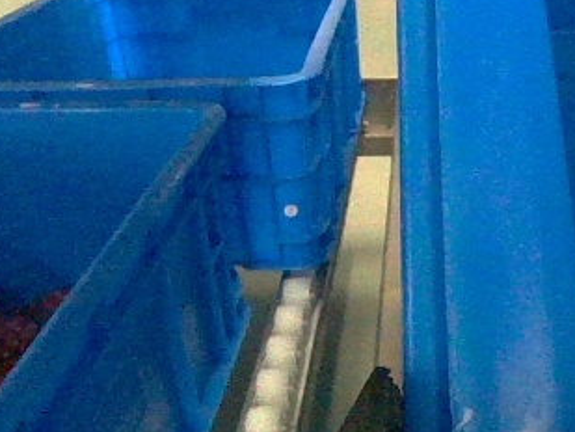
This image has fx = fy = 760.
Does the camera see pixel (428, 373) at a greater distance than pixel (200, 103)? (Y/N)
N
please estimate depth for pixel (458, 263)
A rough figure will do.
0.08 m
Pixel (268, 265) or pixel (445, 328), which one's closer?
Pixel (445, 328)
Looking at this photo, what's the depth of pixel (244, 270)? A rough figure will do.
0.67 m
